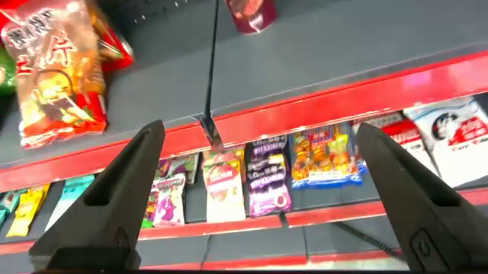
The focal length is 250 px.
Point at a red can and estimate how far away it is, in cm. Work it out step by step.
Pixel: (255, 14)
Endpoints: (232, 17), (276, 17)
Size in the image = 276 - 232 = 44 px
Actual size: about 6.1 cm
Distance = focal length * actual size / size in the image = 250 * 6.1 / 44 = 34.7 cm
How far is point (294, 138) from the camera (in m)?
0.671
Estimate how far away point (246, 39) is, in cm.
35.5
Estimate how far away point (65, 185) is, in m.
0.855
